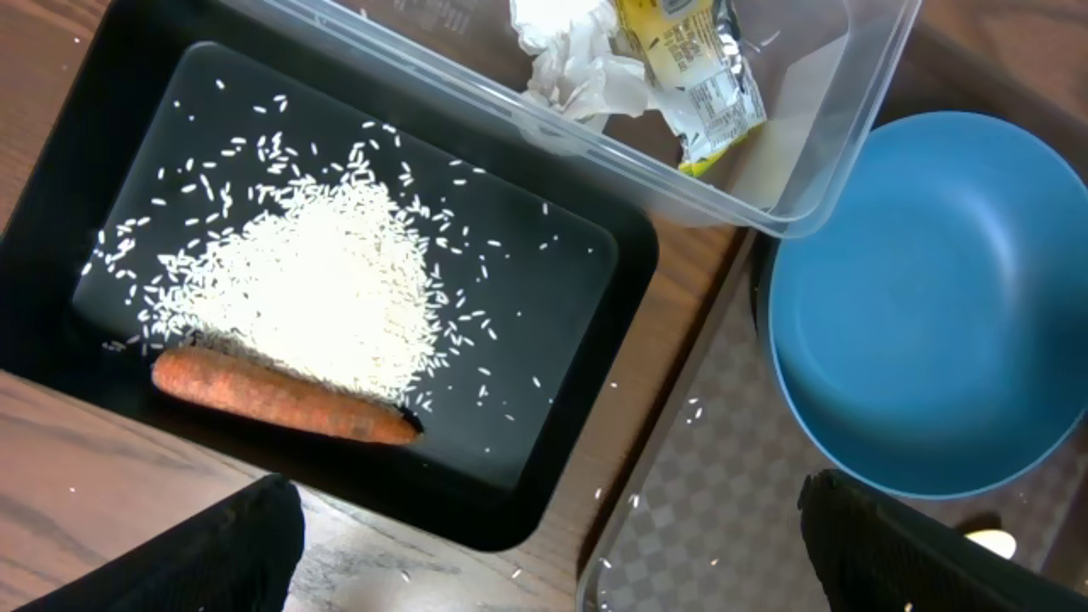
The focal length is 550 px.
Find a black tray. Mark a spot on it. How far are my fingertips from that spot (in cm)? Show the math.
Where the fingertips would meet: pixel (542, 502), depth ≈ 9.5 cm
Black tray: pixel (466, 487), depth ≈ 30.4 cm
Ahead = object depth - fingertip depth = 30.4 - 9.5 = 20.9 cm
Right of the fingertips ≈ -4.4 cm
Down from the fingertips ≈ 6.5 cm
Distance = √(ahead² + right² + down²) = √(20.9² + (-4.4)² + 6.5²) = 22.3 cm
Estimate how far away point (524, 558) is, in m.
0.313
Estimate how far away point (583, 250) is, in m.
0.308
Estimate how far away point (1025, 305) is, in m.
0.323
